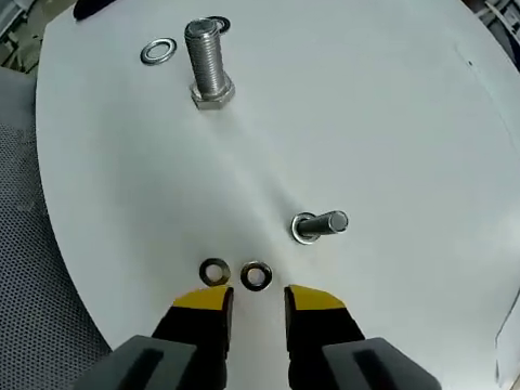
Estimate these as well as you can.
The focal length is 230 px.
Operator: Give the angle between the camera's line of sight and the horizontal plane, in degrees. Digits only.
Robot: 79
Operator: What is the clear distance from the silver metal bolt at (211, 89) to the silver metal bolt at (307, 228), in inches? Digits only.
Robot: 3.5
